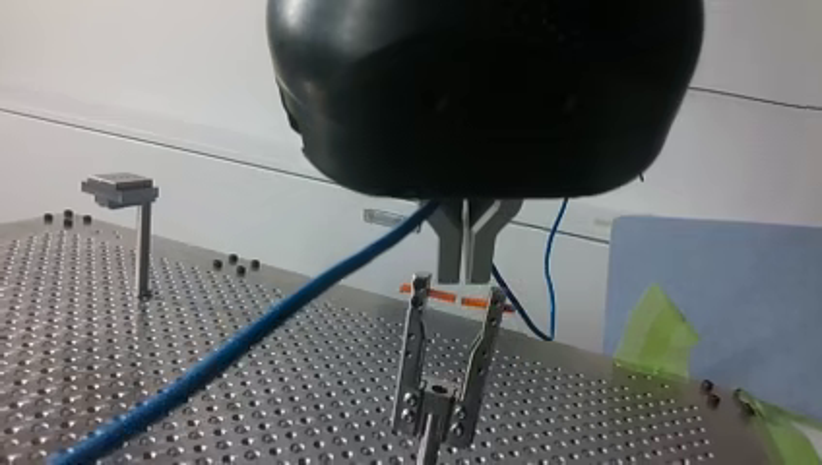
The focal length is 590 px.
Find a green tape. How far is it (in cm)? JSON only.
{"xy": [660, 338], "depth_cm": 61.1}
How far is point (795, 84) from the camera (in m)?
1.03
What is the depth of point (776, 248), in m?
0.89
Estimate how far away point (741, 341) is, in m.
0.73
